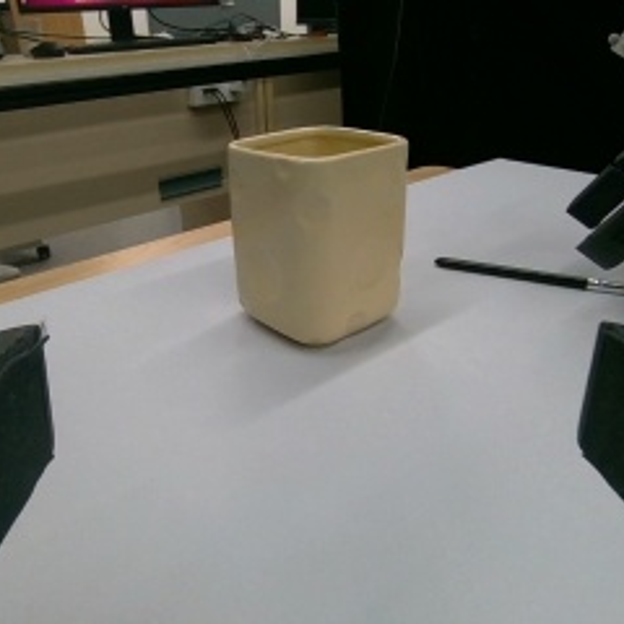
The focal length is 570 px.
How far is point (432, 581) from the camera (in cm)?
18.9
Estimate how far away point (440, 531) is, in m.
0.207
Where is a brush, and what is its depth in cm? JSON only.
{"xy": [555, 276], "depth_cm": 38.3}
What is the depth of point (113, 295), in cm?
41.3
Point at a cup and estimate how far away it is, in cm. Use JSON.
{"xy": [321, 235], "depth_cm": 28.9}
